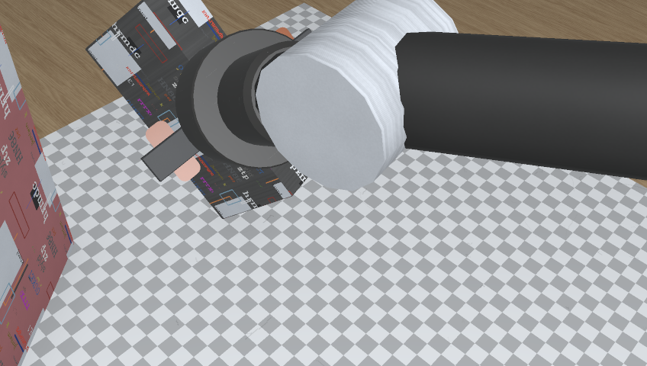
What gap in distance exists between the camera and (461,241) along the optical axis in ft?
1.814

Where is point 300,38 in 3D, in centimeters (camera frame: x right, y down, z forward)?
(-1.4, -8.9, 41.6)

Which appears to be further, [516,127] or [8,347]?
[8,347]

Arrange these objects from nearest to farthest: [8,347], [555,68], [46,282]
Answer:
[555,68] → [8,347] → [46,282]

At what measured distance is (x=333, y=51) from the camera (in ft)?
0.699

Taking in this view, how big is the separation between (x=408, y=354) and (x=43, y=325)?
259mm

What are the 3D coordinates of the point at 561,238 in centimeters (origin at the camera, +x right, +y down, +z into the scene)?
(19.7, 4.6, 56.0)

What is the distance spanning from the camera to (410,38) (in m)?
0.223

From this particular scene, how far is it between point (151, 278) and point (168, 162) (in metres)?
0.153

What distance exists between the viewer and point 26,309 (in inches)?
17.94

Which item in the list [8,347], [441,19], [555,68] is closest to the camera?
[555,68]

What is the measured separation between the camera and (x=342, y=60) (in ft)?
0.689

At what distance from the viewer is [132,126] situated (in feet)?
2.072

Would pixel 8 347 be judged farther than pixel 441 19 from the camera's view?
Yes

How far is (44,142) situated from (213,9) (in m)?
1.922

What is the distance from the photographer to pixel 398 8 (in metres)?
0.233

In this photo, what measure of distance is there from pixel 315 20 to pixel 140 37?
0.356 metres

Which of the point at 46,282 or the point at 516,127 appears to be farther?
the point at 46,282

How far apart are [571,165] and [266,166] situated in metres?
0.189

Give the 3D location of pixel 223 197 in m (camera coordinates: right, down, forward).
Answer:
(-0.076, 0.011, 0.513)

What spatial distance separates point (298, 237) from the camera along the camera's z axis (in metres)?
0.547

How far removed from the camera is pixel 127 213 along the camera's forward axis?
55.6 cm
